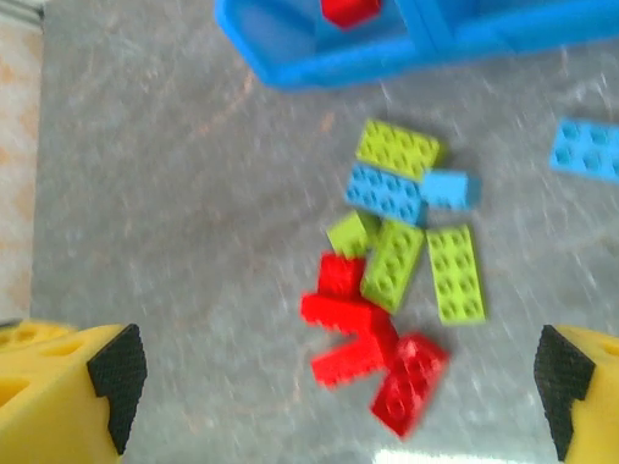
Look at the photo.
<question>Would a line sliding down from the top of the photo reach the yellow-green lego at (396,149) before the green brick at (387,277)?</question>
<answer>Yes.</answer>
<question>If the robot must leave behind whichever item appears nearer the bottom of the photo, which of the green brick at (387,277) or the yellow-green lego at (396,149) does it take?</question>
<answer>The yellow-green lego.</answer>
